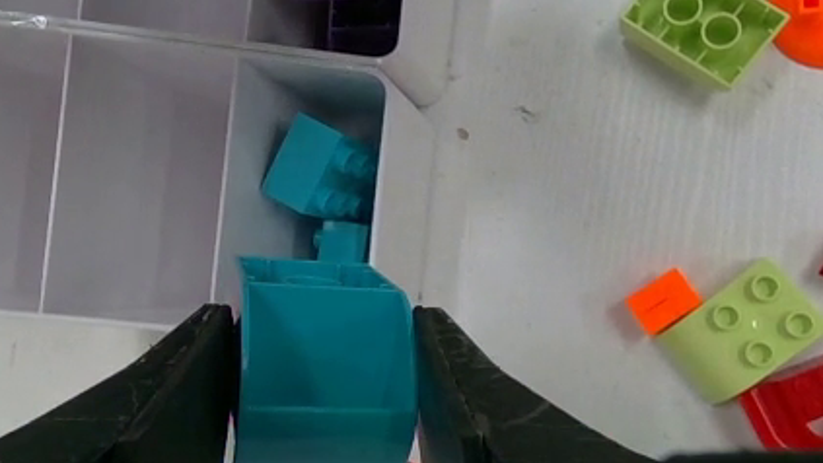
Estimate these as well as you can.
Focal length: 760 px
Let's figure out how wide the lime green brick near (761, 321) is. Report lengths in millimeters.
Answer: 31 millimetres
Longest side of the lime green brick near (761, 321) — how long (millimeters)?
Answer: 48 millimetres
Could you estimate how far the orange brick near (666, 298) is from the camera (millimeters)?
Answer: 276 millimetres
